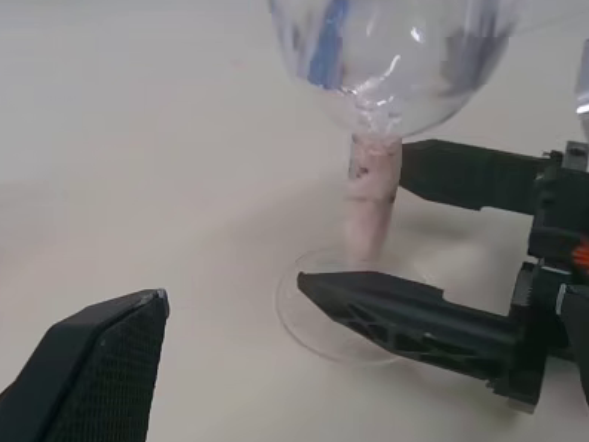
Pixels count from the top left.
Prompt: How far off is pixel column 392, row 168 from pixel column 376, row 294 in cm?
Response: 4.9 centimetres

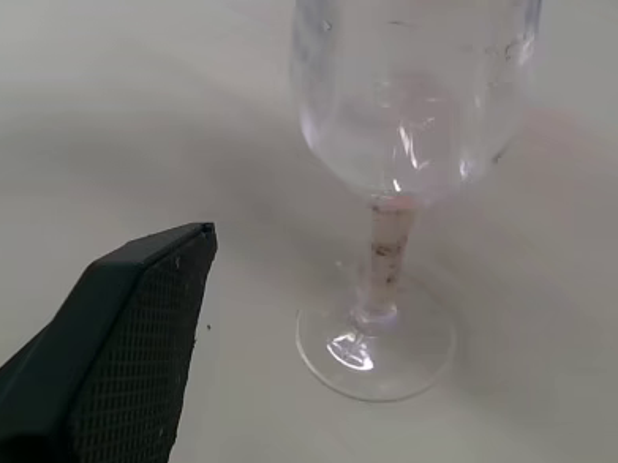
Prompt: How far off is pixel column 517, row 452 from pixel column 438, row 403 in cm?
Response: 3.3 centimetres

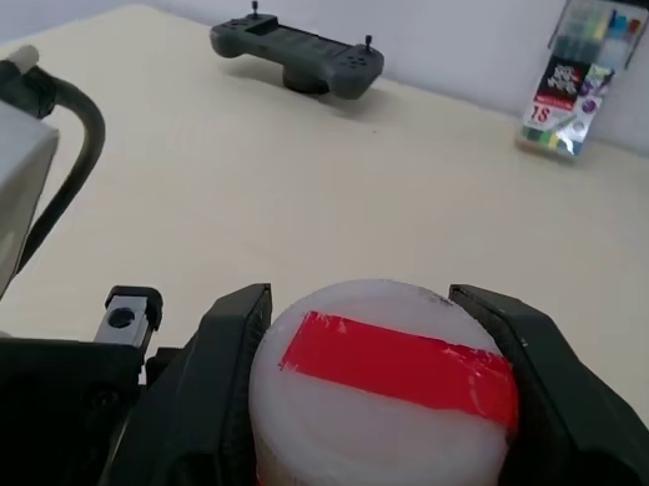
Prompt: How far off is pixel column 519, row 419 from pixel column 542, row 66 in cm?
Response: 61.8 centimetres

